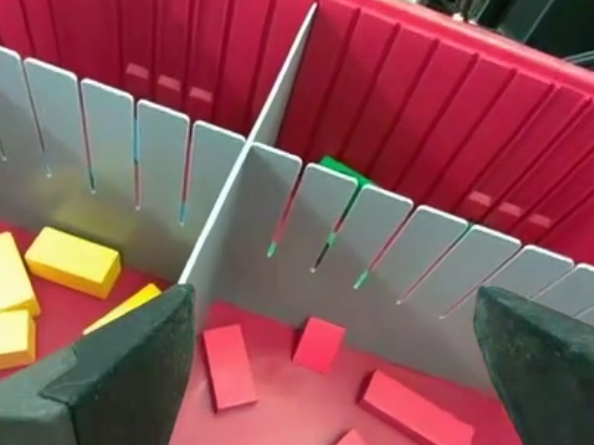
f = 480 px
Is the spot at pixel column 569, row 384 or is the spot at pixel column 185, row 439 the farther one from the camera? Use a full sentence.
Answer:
Of the pair the spot at pixel column 569, row 384 and the spot at pixel column 185, row 439, the one farther out is the spot at pixel column 185, row 439.
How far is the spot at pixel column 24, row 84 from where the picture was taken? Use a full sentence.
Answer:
The estimated depth of the spot at pixel column 24, row 84 from the camera is 10.4 inches.
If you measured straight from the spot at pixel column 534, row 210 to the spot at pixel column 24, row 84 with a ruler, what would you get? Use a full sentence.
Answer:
Taking depth into account, the spot at pixel column 534, row 210 and the spot at pixel column 24, row 84 are 17.2 inches apart.
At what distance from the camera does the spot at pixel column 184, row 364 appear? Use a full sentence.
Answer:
From where the picture was taken, the spot at pixel column 184, row 364 is about 3.8 inches away.
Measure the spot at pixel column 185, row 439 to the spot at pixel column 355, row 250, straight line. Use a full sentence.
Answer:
The actual distance between the spot at pixel column 185, row 439 and the spot at pixel column 355, row 250 is close to 7.2 inches.
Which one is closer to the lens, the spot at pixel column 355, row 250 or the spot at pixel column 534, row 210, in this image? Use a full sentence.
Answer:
Of the spot at pixel column 355, row 250 and the spot at pixel column 534, row 210, the one in front from the camera's view is the spot at pixel column 355, row 250.
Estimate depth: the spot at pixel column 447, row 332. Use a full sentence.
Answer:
The depth of the spot at pixel column 447, row 332 is 13.8 inches.
